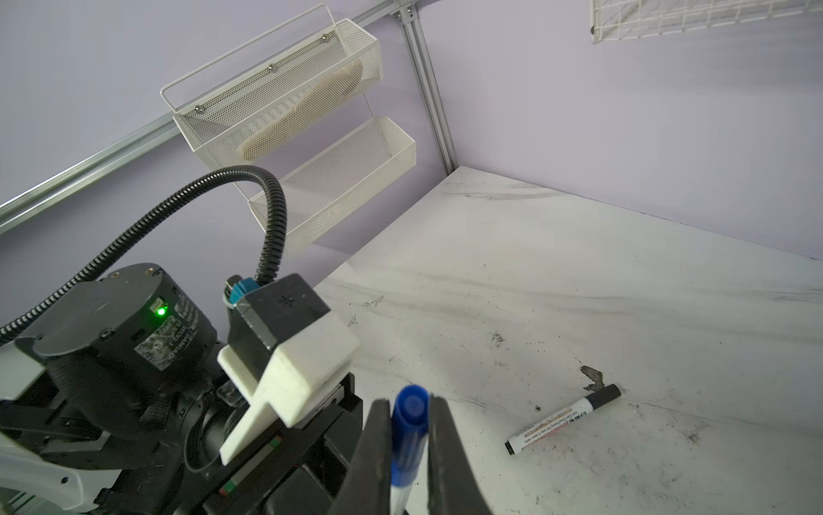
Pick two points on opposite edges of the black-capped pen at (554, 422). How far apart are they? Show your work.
True size ≈ 13.8 cm
Endpoints: (506, 449), (617, 388)
Size in the image = sqrt((617 - 506)^2 + (449 - 388)^2) = 127 px
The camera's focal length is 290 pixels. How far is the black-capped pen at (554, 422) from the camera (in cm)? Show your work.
Distance from the camera = focal length * true size / size in the image = 290 * 13.8 / 127 = 31.5 cm
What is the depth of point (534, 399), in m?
0.35
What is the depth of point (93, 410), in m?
0.14
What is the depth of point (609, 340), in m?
0.36
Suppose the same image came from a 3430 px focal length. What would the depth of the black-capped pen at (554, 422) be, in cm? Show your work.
Distance from the camera = focal length * true size / size in the image = 3430 * 13.8 / 127 = 372.7 cm
